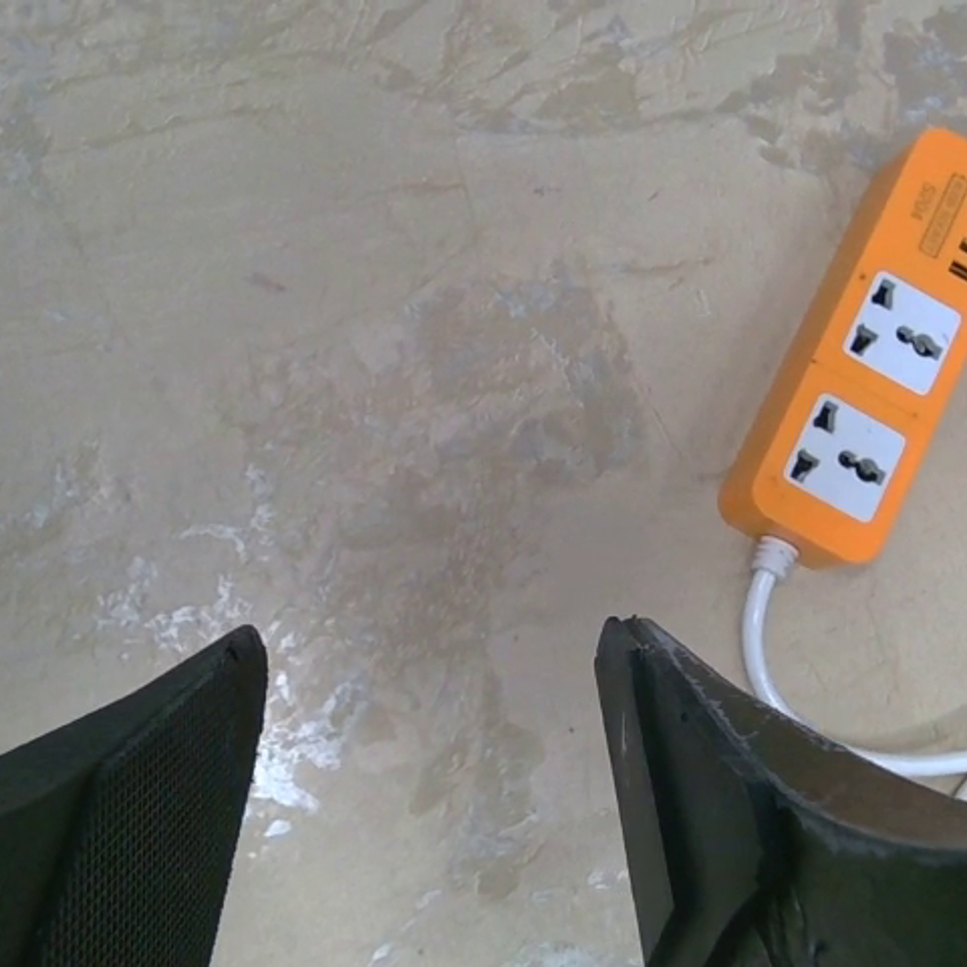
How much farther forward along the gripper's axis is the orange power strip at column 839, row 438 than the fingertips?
12.4 centimeters.
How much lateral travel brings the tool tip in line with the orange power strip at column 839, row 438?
Right: 12.4 centimeters.
